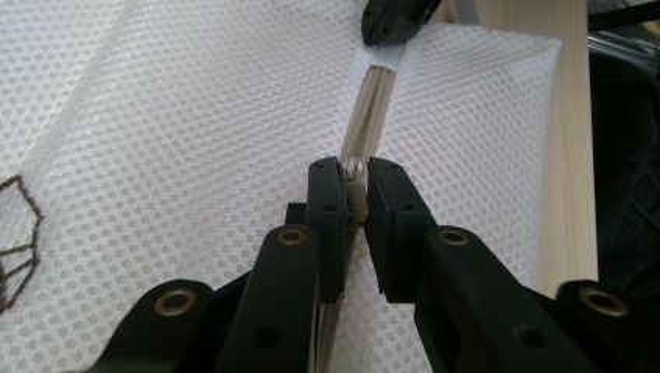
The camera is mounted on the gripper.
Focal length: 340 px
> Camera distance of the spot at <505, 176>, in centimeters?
I'd say 15.0 centimeters.
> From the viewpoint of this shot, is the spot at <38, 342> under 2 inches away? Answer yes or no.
no
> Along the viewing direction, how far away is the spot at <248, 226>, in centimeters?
Roughly 12.5 centimeters.
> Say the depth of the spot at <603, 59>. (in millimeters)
That's 204 millimeters.
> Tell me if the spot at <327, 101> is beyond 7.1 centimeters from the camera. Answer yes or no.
yes
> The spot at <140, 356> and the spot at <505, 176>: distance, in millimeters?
~149 millimeters
